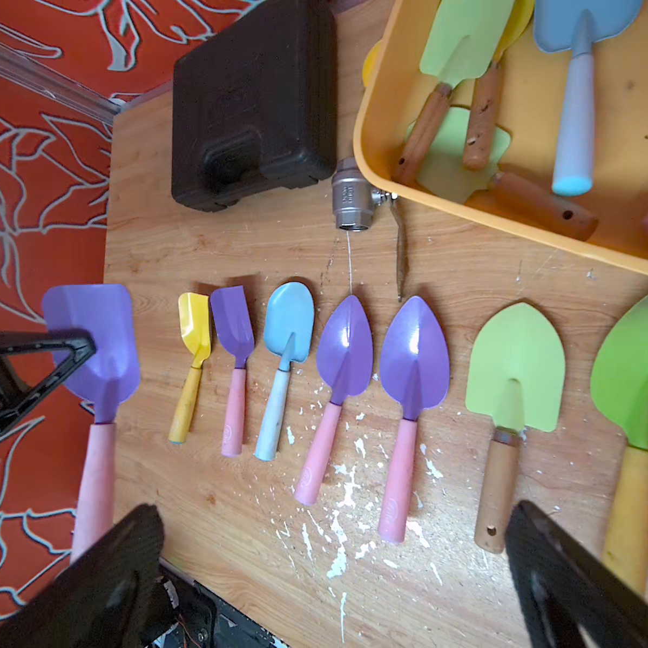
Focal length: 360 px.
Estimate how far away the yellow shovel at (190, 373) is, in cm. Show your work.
Actual span ≈ 19.1 cm
Opposite edges: (186, 436), (196, 294)
Span in pixels = √((196 − 186)² + (436 − 294)²) = 142 px
Depth = focal length × actual span ÷ span in pixels = 360 × 19.1 ÷ 142 = 48.4 cm
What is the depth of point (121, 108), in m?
0.707
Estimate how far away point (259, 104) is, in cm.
40.4
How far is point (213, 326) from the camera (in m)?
0.524
